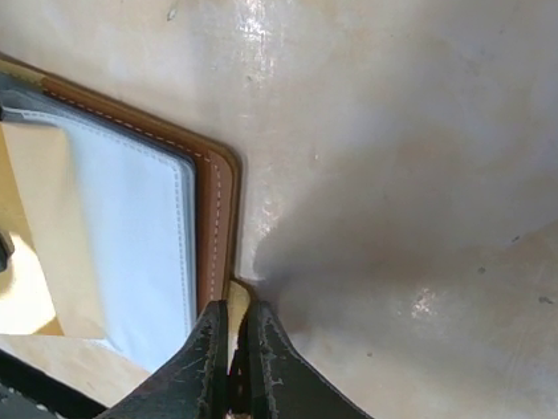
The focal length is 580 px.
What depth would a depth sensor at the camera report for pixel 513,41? Around 8.9 centimetres
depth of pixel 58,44 Around 13.7 centimetres
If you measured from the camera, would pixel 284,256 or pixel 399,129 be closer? Pixel 399,129
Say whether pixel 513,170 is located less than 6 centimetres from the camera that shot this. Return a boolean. False
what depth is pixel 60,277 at Around 17.3 centimetres
